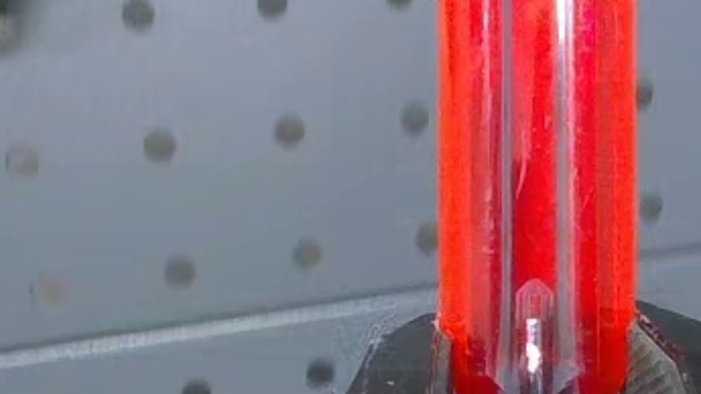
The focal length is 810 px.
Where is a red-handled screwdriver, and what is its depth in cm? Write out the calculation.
Position in the image: (535, 161)
Opposite edges: (441, 288), (634, 288)
Span in pixels = 634 - 441 = 193 px
True span ≈ 2.3 cm
Distance from the camera = focal length * true span / span in pixels = 810 * 2.3 / 193 = 9.7 cm
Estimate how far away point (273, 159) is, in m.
0.169
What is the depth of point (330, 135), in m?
0.170
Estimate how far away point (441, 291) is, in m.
0.097
